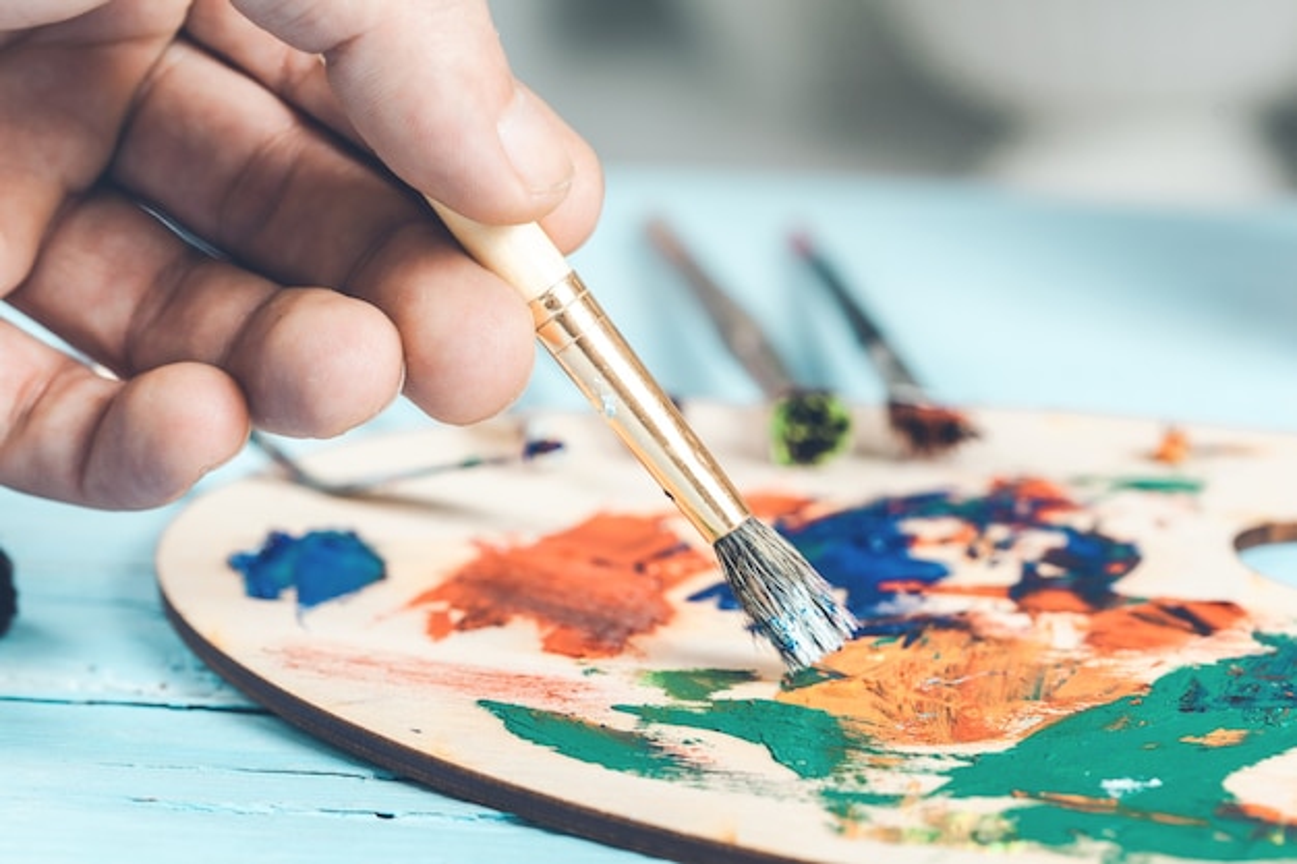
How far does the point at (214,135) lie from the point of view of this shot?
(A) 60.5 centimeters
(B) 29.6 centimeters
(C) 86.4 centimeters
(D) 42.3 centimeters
(D) 42.3 centimeters
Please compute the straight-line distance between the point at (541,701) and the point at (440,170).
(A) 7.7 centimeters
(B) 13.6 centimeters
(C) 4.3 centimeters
(A) 7.7 centimeters
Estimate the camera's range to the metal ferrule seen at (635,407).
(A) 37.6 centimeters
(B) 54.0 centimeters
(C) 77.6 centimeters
(A) 37.6 centimeters
